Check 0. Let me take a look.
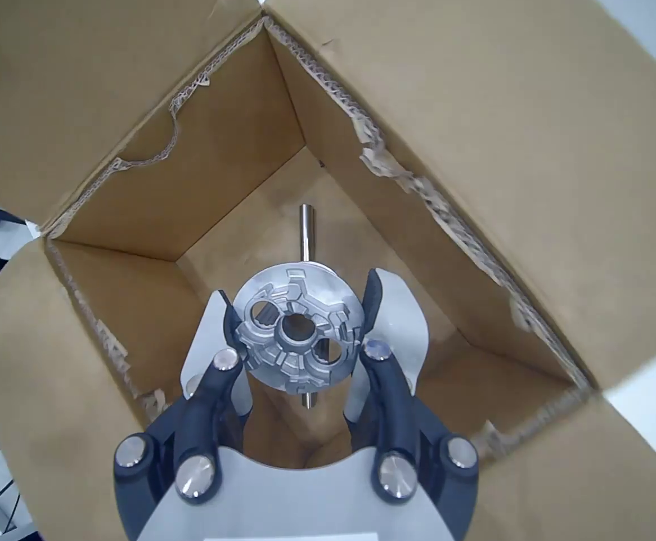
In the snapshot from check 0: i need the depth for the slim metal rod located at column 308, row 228 Roughly 308 millimetres
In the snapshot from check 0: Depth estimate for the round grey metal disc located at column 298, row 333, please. Roughly 116 millimetres
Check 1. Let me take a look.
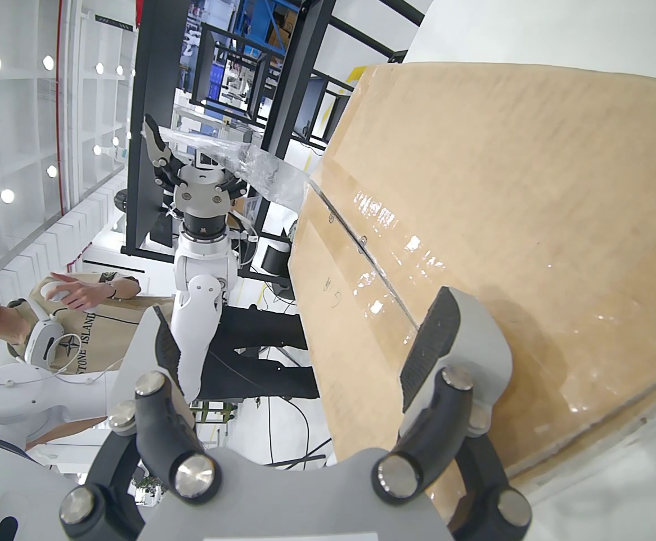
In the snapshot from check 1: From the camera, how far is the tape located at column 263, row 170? Roughly 316 millimetres
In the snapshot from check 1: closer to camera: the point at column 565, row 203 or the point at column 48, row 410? The point at column 565, row 203
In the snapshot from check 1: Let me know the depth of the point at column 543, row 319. Roughly 94 millimetres
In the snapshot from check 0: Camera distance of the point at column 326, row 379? Roughly 111 millimetres
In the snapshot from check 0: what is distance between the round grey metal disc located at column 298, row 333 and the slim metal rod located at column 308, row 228 Roughly 206 millimetres
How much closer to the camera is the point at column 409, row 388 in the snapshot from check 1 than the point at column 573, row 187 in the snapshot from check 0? 50 millimetres
